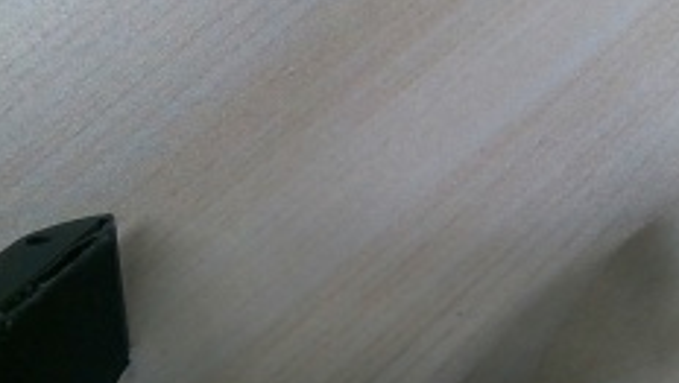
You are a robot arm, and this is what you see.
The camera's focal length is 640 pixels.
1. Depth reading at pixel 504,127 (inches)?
~4.0 inches
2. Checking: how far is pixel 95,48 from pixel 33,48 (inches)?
~0.4 inches
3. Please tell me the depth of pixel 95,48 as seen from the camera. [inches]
~3.9 inches
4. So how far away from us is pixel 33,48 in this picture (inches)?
~3.9 inches
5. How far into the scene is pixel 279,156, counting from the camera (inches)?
~4.0 inches
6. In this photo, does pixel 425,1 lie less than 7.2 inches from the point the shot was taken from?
yep
